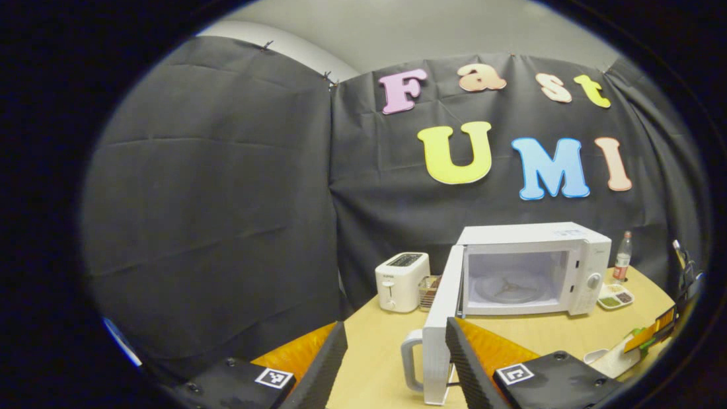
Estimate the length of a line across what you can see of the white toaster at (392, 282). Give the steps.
Real size ~ 14.4 cm
Opposite edges: (376, 282), (420, 282)
Size in the image = 420 - 376 = 44 px
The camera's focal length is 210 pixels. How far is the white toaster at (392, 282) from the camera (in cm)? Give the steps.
Depth = focal length * real size / size in the image = 210 * 14.4 / 44 = 68.7 cm
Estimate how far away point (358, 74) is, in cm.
106.9
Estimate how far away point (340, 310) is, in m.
1.06
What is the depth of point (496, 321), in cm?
51.6
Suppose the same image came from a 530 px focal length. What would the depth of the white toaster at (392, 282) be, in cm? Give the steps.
Depth = focal length * real size / size in the image = 530 * 14.4 / 44 = 173.5 cm
